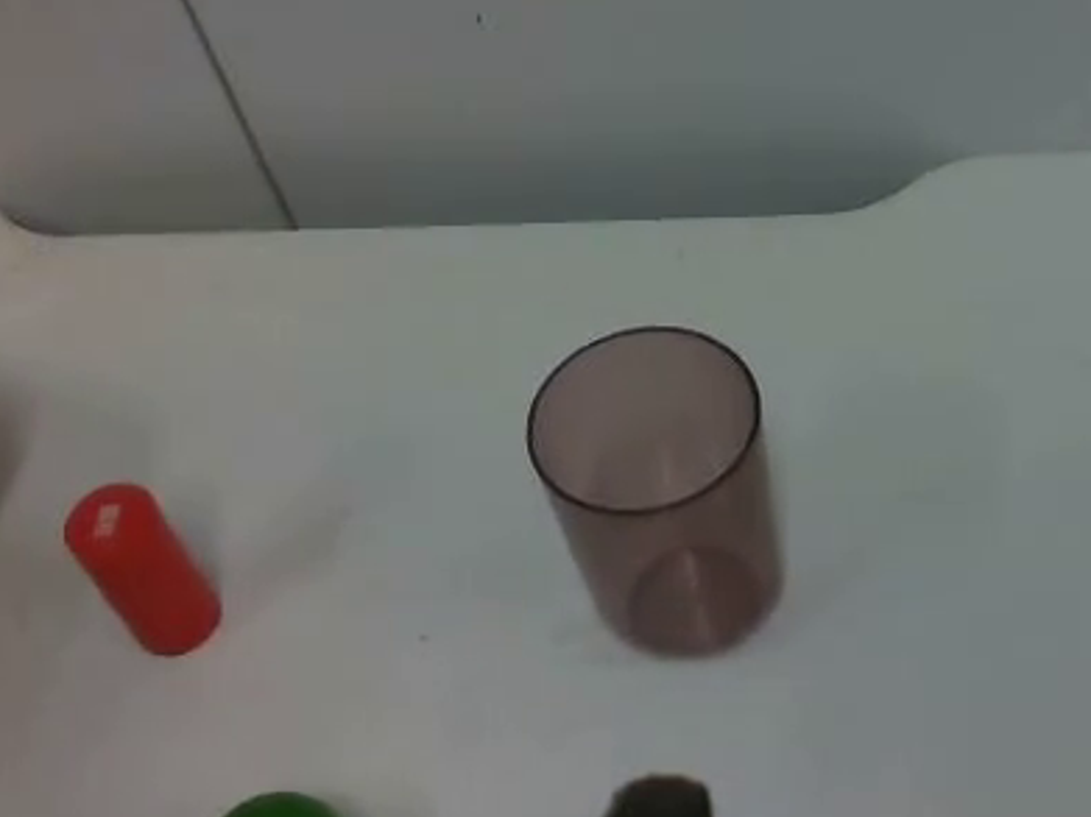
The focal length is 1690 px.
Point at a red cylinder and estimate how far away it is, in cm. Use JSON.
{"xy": [124, 542], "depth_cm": 54.2}
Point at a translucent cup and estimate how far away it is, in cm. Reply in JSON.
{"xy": [643, 425], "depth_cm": 54.3}
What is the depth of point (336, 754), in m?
0.55
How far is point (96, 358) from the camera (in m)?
0.68
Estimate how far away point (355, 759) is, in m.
0.55
